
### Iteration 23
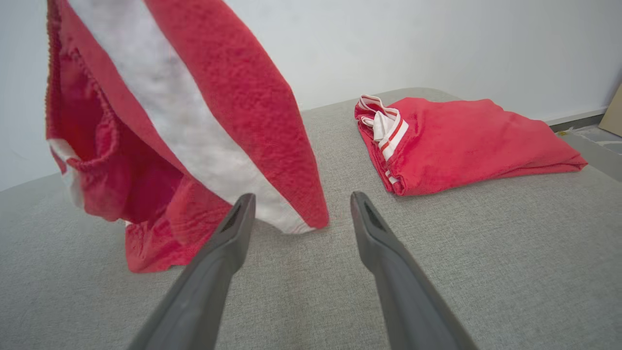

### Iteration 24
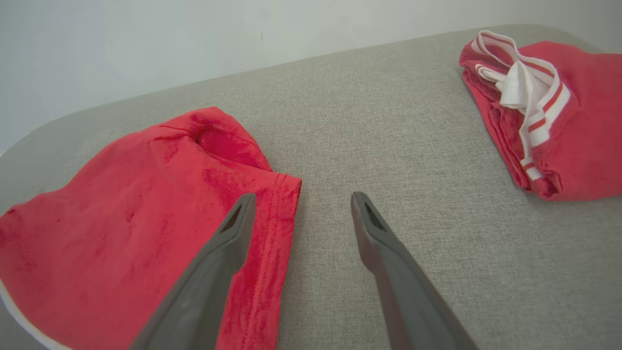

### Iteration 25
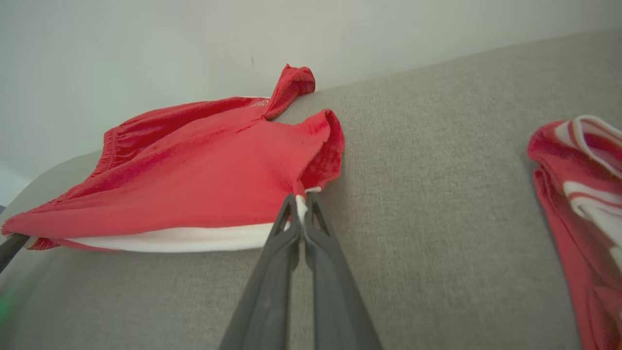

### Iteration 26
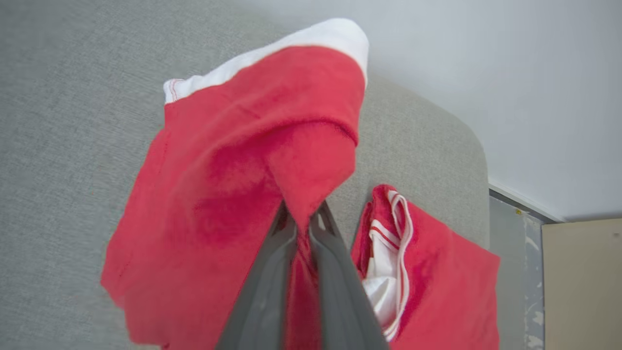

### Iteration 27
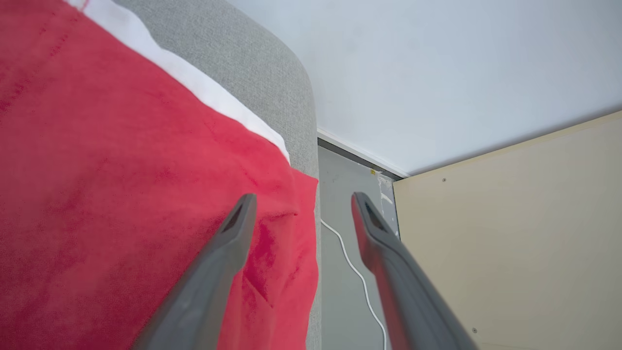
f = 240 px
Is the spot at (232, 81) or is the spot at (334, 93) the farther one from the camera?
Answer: My answer is the spot at (334, 93).
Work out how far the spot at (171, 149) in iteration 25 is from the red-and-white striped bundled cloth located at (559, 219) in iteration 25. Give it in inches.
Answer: Roughly 12.8in in a straight line.
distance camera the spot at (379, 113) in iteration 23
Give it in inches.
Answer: Looks like 10.6in.
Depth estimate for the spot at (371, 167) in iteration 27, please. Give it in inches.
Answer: Roughly 35.6in from the viewpoint.
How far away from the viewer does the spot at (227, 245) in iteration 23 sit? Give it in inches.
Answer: It's roughly 3.1in from the lens.
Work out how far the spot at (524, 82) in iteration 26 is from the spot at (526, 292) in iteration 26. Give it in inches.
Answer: Best guess: 28.3in.
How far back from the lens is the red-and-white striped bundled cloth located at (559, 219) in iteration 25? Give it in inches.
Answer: About 4.7in.
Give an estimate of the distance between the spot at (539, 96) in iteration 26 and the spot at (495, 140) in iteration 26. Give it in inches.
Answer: approx 5.7in
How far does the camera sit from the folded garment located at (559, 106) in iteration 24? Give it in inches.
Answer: Close to 5.8in.
